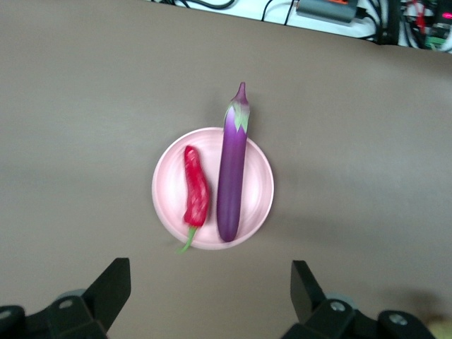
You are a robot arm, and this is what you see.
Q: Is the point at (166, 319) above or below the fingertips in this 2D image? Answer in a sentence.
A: In the 2D image, the point at (166, 319) is below the fingertips.
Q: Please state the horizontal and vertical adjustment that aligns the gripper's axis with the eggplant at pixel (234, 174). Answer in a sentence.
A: The offset is 1.9 cm to the right and 3.7 cm up.
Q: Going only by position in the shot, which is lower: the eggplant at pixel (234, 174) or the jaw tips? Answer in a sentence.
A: In the shot, the jaw tips appear lower than the eggplant at pixel (234, 174).
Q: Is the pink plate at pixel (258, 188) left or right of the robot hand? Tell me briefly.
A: Right!
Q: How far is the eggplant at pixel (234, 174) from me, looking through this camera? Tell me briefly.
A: About 41.8 cm.
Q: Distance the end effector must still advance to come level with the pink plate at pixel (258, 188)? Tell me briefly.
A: Something like 30.1 cm.
